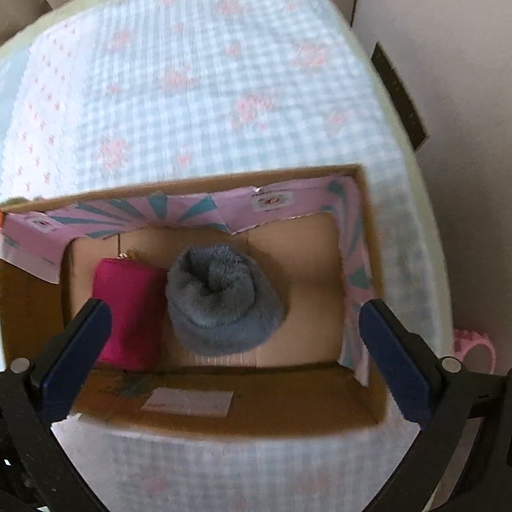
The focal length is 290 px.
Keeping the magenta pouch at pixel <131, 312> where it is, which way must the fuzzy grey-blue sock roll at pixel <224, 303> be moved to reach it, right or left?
Left
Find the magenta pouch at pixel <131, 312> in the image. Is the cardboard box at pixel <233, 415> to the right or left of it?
Right
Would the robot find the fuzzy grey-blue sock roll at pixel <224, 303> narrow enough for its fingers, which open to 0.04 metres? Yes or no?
No
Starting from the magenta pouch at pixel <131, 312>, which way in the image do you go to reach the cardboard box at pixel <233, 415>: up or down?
Down
